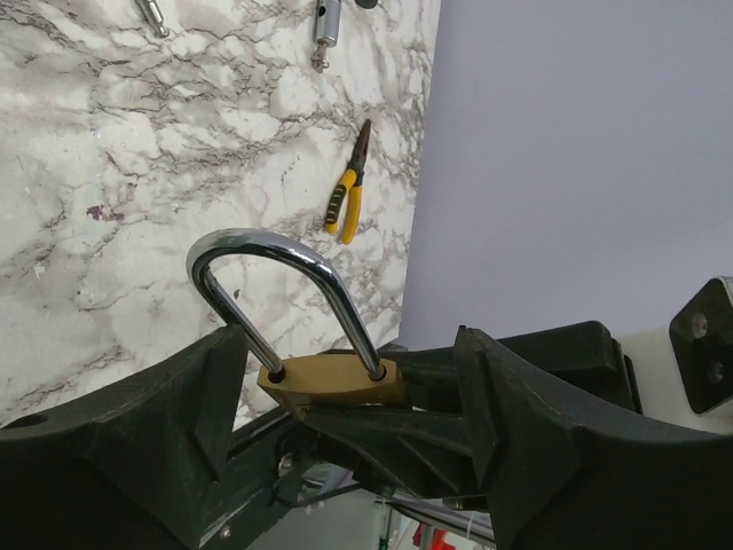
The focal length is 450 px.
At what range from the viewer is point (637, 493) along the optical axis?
5.3 cm

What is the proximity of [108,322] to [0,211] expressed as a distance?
94 millimetres

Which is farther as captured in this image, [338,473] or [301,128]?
[338,473]

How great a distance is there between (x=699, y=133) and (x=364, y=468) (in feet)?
2.141

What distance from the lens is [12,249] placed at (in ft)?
0.781

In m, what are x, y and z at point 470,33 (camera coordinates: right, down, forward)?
(0.170, -0.420, 0.759)

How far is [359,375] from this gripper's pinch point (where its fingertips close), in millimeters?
31

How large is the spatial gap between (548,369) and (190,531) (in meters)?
0.143

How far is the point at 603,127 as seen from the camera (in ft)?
2.256

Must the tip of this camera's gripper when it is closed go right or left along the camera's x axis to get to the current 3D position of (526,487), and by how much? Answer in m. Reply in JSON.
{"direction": "right", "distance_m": 0.036}

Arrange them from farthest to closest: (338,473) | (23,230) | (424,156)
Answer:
(424,156), (338,473), (23,230)

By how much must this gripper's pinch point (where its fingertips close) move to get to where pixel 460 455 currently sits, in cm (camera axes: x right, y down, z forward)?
(4.6, 5.7, 4.6)

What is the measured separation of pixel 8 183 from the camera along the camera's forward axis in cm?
23.2

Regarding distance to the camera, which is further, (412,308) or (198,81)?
(412,308)

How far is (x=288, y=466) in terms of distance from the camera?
53.3 cm

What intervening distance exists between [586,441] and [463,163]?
0.771 meters

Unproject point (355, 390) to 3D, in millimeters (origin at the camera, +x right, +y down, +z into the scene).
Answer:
(-6, 42, 171)

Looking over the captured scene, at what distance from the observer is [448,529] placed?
0.812 metres

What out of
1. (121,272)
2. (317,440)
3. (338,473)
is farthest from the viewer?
(338,473)

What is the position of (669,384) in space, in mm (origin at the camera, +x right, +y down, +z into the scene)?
(121, 42, 180)

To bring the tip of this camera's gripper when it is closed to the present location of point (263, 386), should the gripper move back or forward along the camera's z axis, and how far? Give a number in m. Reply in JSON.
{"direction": "forward", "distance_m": 0.032}

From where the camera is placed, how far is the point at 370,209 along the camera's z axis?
0.639m

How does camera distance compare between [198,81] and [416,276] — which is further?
[416,276]

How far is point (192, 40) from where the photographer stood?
0.318 metres

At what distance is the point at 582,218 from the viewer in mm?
713

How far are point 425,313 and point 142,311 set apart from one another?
0.588 metres

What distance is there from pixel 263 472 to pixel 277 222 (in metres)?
0.277
